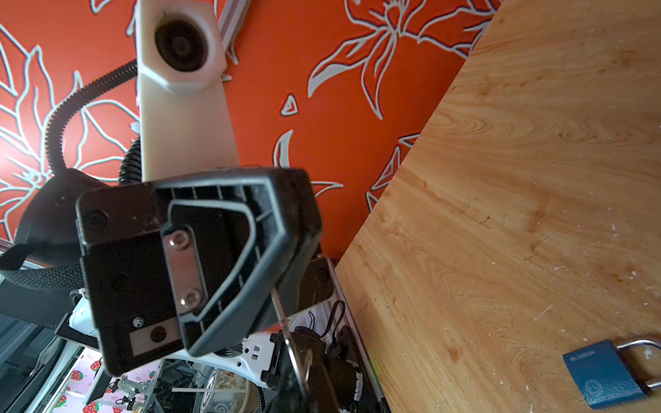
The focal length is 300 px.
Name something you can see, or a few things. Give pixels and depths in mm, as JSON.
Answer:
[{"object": "key", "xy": [280, 314], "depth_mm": 82}]

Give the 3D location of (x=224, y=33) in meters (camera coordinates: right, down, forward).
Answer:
(-0.193, -0.294, 0.524)

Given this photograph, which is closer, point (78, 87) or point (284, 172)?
point (284, 172)

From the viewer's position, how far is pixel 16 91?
493mm

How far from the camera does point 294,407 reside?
0.072m

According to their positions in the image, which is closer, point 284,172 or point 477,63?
point 284,172

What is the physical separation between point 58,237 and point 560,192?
17.33 inches

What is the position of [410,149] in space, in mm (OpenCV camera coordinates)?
(163, -112, 637)

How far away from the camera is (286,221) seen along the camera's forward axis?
0.061 metres

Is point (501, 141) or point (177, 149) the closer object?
point (177, 149)

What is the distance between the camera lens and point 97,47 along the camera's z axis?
0.500 m

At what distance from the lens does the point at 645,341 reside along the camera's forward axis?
0.767 feet

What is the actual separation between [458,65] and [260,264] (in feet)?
2.361

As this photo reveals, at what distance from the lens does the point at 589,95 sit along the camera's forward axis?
0.361m

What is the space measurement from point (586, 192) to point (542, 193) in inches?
1.60

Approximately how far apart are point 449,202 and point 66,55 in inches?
27.62

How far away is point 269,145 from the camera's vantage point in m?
0.627

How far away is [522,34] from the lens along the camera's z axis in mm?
499
